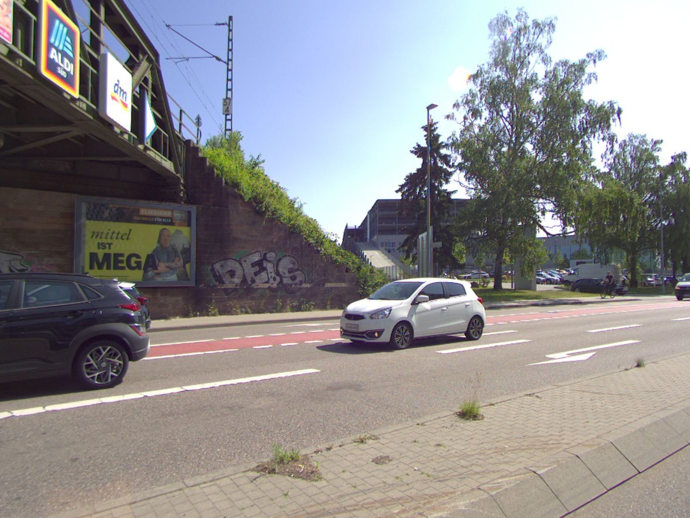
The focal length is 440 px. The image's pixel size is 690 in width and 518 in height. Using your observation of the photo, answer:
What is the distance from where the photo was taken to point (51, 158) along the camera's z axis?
568 inches

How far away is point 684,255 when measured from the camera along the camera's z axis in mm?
49721

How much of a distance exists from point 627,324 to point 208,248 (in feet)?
45.5

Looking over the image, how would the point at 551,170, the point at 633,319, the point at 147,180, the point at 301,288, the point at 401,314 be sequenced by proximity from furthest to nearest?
1. the point at 551,170
2. the point at 301,288
3. the point at 147,180
4. the point at 633,319
5. the point at 401,314

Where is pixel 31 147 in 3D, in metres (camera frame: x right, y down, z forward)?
(-9.88, -3.38, 13.25)

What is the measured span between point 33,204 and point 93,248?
2113mm

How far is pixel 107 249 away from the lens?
14044 millimetres

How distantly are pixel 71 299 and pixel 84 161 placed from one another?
11.5 metres

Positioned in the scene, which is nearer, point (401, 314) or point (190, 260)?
point (401, 314)

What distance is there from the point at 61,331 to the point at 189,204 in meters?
10.7

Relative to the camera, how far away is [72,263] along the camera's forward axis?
13.3 metres

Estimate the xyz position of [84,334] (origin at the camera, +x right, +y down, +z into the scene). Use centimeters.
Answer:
(-360, 100, 583)

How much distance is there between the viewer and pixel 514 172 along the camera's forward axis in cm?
3254

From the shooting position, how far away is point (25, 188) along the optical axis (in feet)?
42.3

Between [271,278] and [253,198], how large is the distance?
322 cm

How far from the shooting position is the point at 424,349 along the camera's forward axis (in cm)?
879

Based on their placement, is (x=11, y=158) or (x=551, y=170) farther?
(x=551, y=170)

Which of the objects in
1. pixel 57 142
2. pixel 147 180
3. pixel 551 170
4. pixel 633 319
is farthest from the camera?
pixel 551 170

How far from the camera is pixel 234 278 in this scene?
17.1 metres

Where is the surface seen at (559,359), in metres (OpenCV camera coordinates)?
(3.61, 1.63, 7.67)

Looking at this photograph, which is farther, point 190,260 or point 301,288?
point 301,288

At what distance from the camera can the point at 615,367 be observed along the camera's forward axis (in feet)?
20.0

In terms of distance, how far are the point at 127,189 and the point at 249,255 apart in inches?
204
